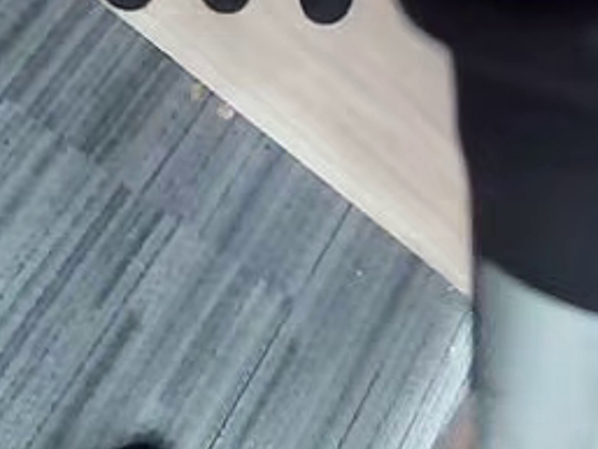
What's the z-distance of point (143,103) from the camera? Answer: Approximately 23.3 inches
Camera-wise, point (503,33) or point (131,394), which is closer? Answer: Point (503,33)
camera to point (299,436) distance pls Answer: Approximately 25.8 inches
